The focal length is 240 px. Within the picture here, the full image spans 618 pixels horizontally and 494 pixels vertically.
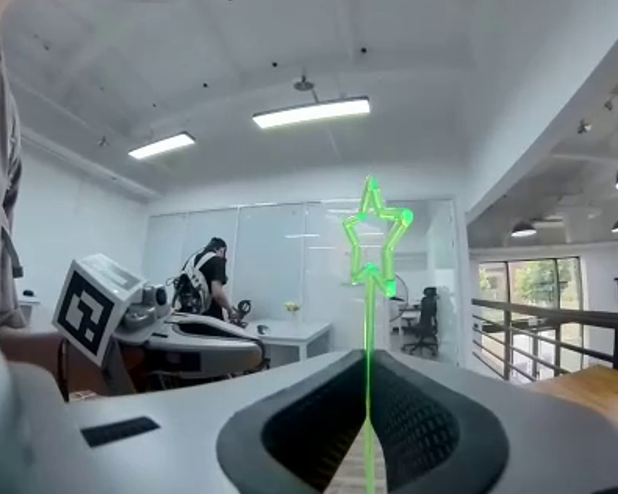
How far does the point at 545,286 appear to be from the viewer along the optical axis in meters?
4.218

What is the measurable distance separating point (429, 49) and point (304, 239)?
2837 millimetres

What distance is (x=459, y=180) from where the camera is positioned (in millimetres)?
2608

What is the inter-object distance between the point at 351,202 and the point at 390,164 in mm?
758

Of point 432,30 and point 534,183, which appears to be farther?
point 534,183

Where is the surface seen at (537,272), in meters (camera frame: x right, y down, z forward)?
(5.904, 0.753, 4.348)

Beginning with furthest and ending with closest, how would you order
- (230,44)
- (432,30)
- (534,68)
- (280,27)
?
(230,44)
(280,27)
(432,30)
(534,68)

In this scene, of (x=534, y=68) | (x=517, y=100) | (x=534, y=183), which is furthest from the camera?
(x=534, y=183)

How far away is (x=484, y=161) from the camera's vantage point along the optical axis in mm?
1919

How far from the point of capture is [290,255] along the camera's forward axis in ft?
10.860

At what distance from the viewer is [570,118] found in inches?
28.14

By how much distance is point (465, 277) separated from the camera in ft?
7.873

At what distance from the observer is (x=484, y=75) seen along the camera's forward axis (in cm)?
160.4

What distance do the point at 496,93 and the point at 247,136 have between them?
3421mm

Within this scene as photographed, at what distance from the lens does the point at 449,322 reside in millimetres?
2710

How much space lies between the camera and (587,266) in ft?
11.754

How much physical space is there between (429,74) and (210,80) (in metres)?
2.808

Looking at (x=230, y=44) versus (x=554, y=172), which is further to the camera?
(x=554, y=172)

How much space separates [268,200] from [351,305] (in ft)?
6.335

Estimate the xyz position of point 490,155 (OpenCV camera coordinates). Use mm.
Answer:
(1721, -916, 1758)

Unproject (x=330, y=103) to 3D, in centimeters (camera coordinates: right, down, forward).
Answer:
(14.9, -131.2, 197.6)

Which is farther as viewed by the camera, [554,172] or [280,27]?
[554,172]

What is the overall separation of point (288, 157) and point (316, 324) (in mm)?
2456
